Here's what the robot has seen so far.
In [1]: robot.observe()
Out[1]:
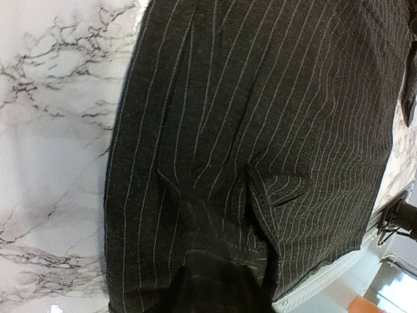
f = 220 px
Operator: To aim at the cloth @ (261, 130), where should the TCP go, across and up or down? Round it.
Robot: 3 cm right, 5 cm up
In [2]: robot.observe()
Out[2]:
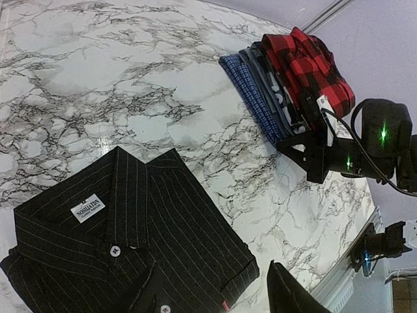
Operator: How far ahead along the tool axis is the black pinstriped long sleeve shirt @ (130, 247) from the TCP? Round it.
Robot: 9 cm
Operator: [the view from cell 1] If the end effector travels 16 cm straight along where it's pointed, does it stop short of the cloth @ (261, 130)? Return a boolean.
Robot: false
